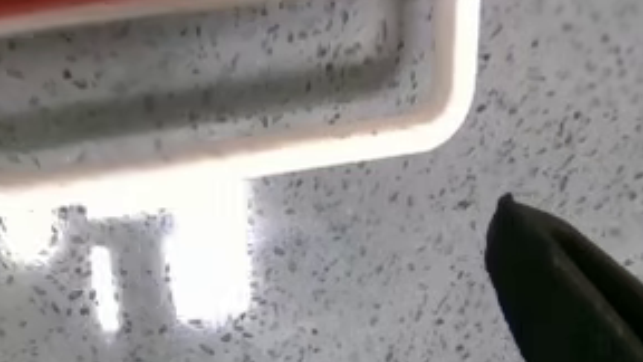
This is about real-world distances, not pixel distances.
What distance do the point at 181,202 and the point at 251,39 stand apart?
5.7 cm

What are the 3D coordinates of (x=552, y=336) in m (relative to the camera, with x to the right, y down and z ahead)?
(0.031, 0.022, 0.108)

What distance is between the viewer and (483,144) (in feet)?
0.887

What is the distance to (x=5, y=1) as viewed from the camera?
201 millimetres

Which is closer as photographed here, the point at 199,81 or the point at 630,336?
the point at 630,336

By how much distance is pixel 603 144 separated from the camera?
28.7 centimetres

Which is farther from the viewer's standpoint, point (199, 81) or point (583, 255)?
point (199, 81)

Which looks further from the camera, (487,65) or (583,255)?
(487,65)

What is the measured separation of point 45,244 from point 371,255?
0.115 m

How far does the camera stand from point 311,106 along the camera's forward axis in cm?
24.4

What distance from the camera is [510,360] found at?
0.303 meters

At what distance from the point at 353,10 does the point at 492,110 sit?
0.062 meters

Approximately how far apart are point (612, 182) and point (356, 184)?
99 mm

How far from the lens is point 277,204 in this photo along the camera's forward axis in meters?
0.250

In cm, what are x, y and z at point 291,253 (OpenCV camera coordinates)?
(-1.1, 2.6, 25.7)

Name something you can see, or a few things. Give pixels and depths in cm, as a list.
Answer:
- handle (199, 162): 19.8 cm

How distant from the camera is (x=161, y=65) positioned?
224 mm

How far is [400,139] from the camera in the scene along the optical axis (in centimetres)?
21.6
